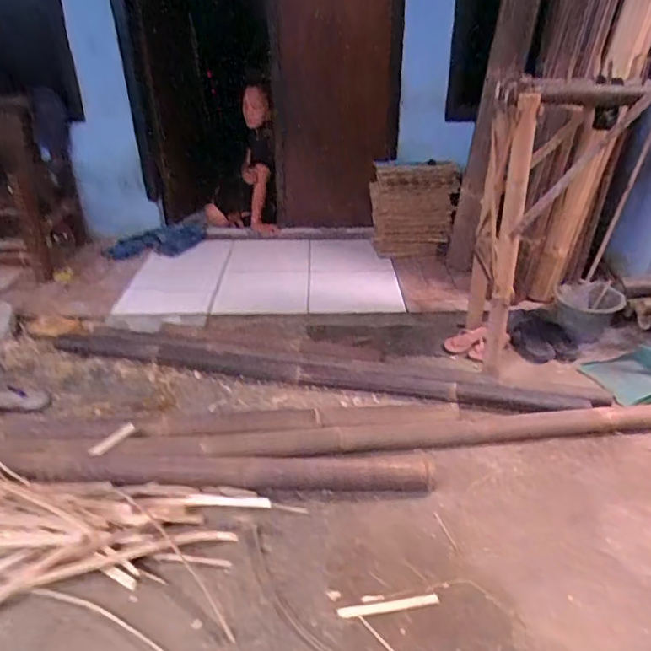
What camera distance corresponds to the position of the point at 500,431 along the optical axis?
5.271 feet

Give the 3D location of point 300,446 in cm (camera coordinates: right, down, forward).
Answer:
(-6.9, 33.6, 152.8)

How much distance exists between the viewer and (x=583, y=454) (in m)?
1.559

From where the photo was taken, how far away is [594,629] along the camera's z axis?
1.112 metres

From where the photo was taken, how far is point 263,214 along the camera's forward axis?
276.3 cm

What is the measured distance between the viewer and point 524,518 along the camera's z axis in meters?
1.371

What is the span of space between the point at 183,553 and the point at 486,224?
4.635 ft

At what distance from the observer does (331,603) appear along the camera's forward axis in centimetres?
118.1

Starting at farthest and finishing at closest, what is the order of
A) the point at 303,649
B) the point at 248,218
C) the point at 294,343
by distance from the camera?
1. the point at 248,218
2. the point at 294,343
3. the point at 303,649

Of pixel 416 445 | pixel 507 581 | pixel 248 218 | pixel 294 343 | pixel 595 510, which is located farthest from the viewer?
pixel 248 218

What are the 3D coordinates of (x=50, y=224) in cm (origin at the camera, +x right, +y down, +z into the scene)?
(-118.5, -43.4, 236.7)

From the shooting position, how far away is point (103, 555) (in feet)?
4.056

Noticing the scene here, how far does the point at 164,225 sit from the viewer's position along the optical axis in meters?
2.632

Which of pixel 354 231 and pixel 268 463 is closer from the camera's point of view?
pixel 268 463

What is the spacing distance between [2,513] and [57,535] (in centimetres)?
14.7

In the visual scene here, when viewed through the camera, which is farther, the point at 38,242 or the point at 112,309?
the point at 38,242

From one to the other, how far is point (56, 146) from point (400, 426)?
1843 millimetres

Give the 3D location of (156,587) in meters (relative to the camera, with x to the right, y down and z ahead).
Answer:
(-0.373, 0.577, 1.212)

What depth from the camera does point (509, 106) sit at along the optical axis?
1.547 metres

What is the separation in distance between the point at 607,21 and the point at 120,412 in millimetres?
2033

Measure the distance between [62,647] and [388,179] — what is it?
194.1 cm

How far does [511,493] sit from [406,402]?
41.3 cm

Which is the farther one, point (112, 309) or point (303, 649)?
point (112, 309)
